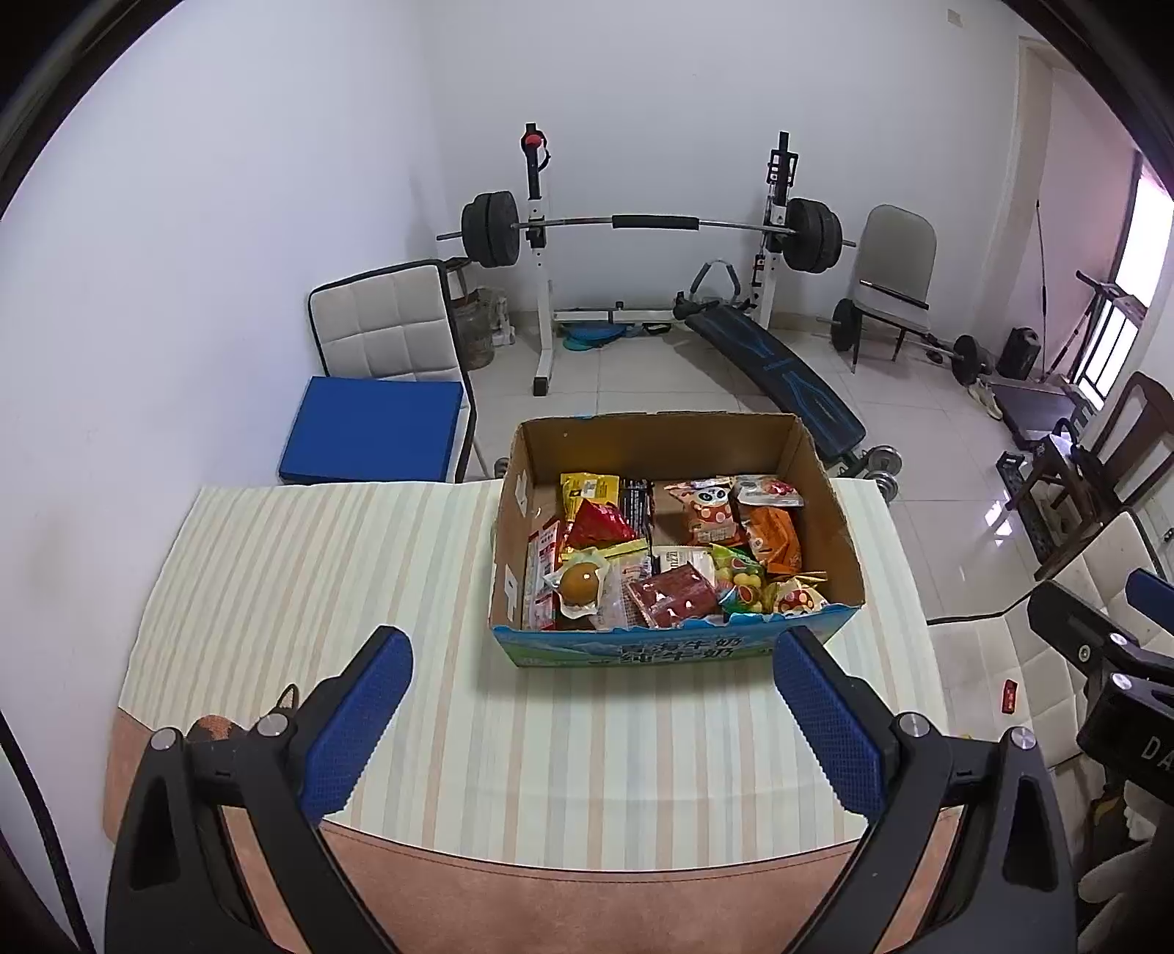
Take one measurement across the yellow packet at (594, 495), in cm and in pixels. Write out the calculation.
True span ≈ 6.6 cm
Opposite edges: (562, 498), (619, 494)
Span in the image = sqrt((619 - 562)^2 + (498 - 494)^2) = 57 px
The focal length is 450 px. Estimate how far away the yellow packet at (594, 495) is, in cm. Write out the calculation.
Depth = focal length * true span / span in the image = 450 * 6.6 / 57 = 52.1 cm
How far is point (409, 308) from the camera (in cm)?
99.4
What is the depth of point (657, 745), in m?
0.384
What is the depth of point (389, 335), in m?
1.036
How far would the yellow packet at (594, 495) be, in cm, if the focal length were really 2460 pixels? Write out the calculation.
Depth = focal length * true span / span in the image = 2460 * 6.6 / 57 = 284.8 cm
